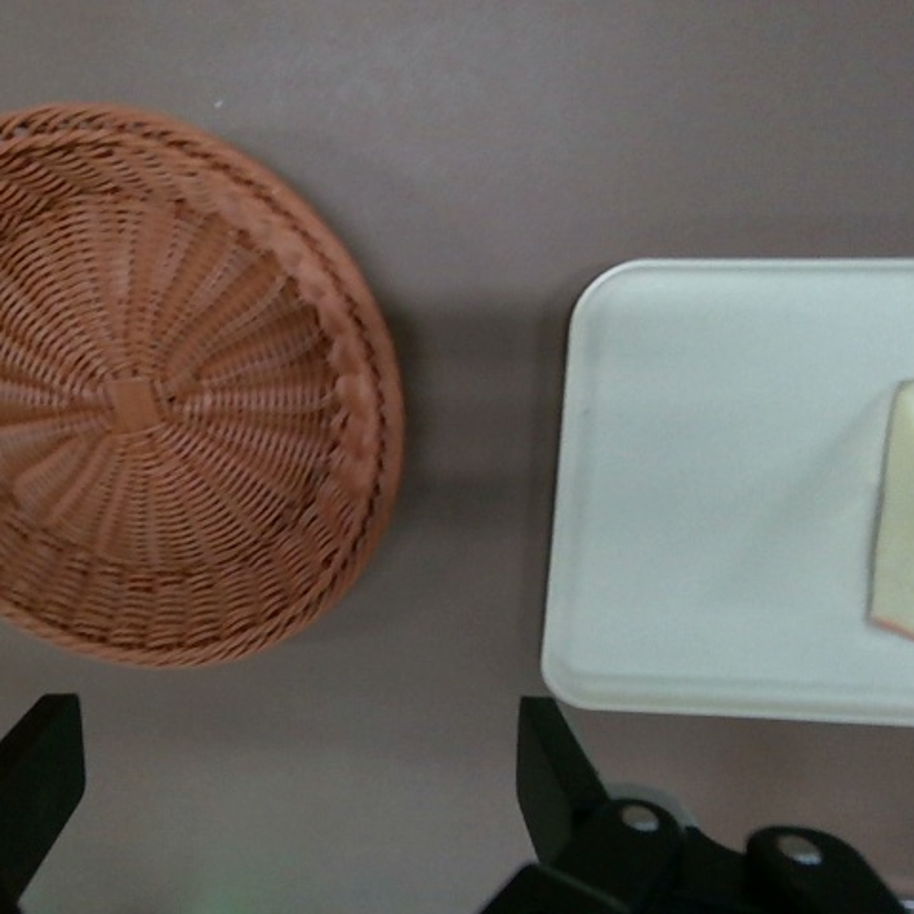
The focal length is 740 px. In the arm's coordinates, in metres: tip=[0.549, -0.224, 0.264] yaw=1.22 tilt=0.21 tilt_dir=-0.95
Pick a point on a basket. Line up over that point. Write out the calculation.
Basket: pixel (117, 360)
Spot straight below the gripper: (383, 435)
Offset right in the image: about -0.149 m
Offset up in the image: about 0.025 m
Image right, in the arm's axes = (cos(yaw), sin(yaw)) = (cos(1.22), sin(1.22)) = (0.344, 0.939)
Image up, in the arm's axes = (-sin(yaw), cos(yaw)) = (-0.939, 0.344)
Move = offset right * image right + offset up * image up = -0.149 * (0.344, 0.939) + 0.025 * (-0.939, 0.344) = (-0.075, -0.131) m
Goal = tip + move = (0.549, -0.224) + (-0.075, -0.131) = (0.474, -0.355) m
Length of the move = sqrt((-0.075)^2 + (-0.131)^2) = 0.151 m
Lined up before the move (within 0.02 m)? 0.151 >= 0.02, so no
